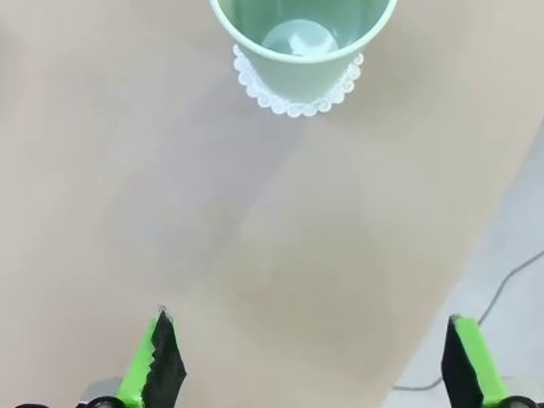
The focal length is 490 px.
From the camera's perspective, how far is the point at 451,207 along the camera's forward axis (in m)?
0.36

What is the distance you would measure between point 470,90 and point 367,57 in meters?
0.09

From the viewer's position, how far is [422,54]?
357 millimetres

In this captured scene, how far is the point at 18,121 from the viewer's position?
37.3 cm

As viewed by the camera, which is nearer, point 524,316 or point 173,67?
point 173,67

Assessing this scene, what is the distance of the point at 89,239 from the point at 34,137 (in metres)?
0.10

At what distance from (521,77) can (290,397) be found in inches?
12.74

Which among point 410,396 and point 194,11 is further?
point 410,396

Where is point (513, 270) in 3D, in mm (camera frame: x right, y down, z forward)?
(709, 199, 1306)

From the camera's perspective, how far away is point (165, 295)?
1.226ft

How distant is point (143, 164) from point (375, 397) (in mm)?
263

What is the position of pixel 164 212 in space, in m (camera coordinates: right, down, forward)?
(-0.083, 0.007, 0.371)

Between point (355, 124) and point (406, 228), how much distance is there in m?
0.09

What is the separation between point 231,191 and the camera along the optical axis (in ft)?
1.21

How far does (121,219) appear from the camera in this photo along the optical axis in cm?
37.3

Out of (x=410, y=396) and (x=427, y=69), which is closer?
(x=427, y=69)

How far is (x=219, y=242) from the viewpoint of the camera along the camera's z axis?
0.37m

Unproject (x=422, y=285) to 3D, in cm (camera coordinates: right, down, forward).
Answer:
(11.7, 6.4, 36.5)

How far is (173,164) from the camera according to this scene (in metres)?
0.37

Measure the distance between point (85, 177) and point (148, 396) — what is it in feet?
0.97

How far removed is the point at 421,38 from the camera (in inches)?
14.05
